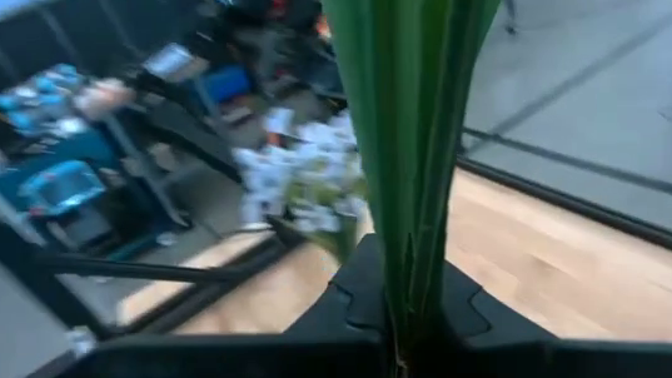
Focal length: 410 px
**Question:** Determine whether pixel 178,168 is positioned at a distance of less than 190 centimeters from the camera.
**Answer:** no

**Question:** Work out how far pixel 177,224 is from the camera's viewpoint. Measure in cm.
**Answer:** 293.1 centimeters

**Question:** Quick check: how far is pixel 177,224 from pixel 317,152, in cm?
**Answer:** 277.4 centimeters

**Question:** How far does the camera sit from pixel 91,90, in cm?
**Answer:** 271.3 centimeters

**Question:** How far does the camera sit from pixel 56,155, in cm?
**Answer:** 235.3 centimeters

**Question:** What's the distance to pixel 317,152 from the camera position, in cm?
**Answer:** 40.4 centimeters

